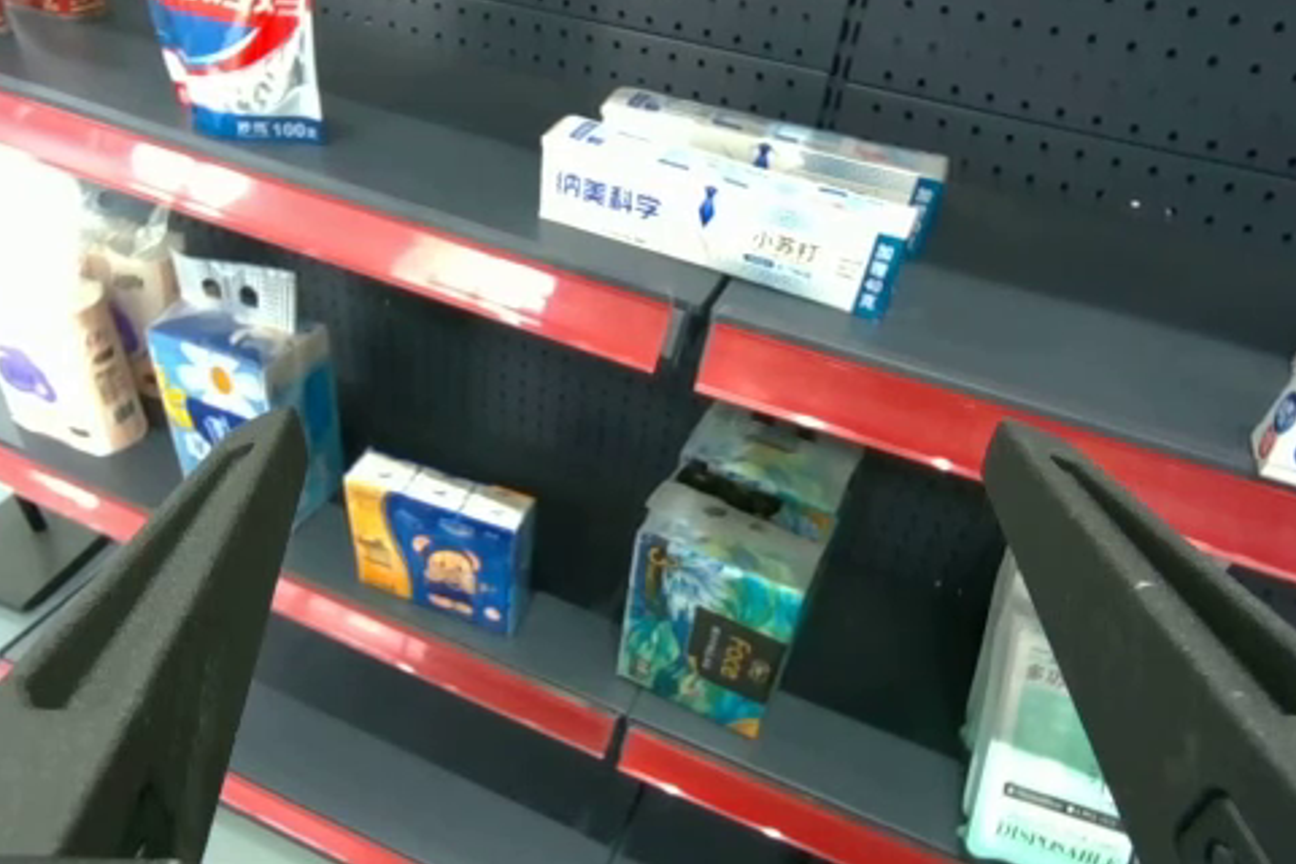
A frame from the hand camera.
Query: 3 inches: is the toothpaste box at pixel (797, 236) wider than that?
Result: No
Query: How long is the toothpaste box at pixel (797, 236) please?
Result: About 8.6 inches
Query: How far is the teal box at pixel (776, 468) away from the toothpaste box at pixel (797, 236)?
Result: About 10.3 inches
